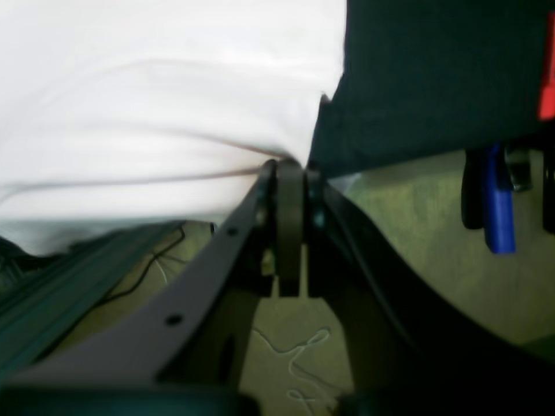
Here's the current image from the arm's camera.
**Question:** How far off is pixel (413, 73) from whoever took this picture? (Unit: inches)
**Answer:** Close to 6.9 in.

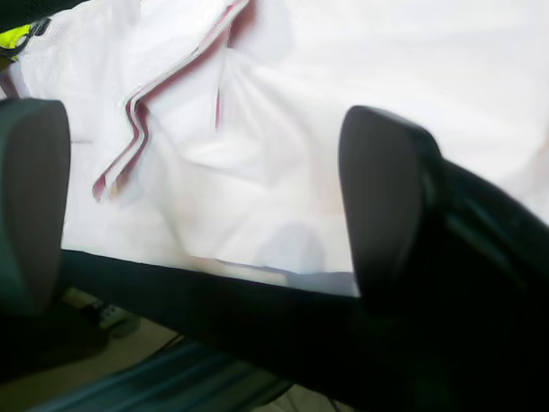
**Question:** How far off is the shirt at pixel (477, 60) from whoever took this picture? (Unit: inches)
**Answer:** Close to 7.8 in.

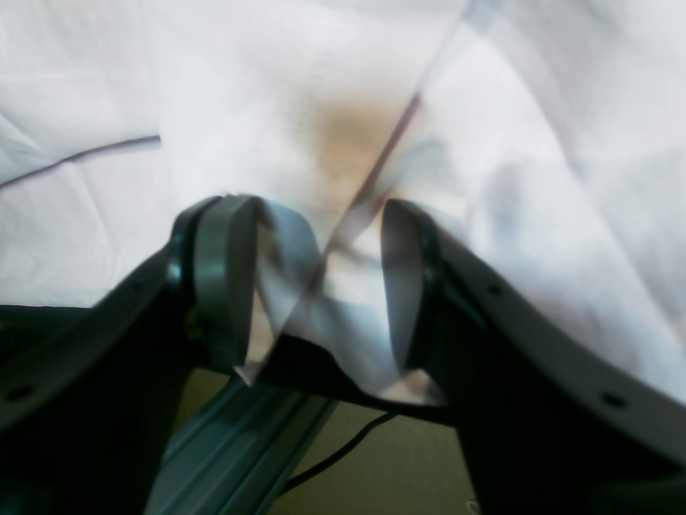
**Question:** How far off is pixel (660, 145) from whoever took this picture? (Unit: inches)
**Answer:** Close to 3.5 in.

